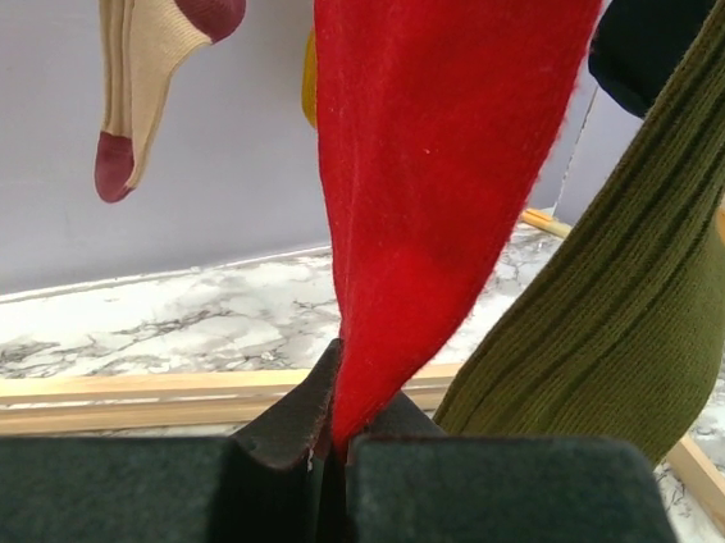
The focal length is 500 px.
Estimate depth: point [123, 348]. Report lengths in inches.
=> I'd estimate 16.6 in.
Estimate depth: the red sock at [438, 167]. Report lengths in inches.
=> I'd estimate 2.9 in.
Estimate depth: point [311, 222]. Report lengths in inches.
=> I'd estimate 23.4 in.
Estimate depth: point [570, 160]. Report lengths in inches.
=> I'd estimate 30.5 in.
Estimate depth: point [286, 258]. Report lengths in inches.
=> I'd estimate 22.7 in.
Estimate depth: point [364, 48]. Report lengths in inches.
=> I'd estimate 3.5 in.
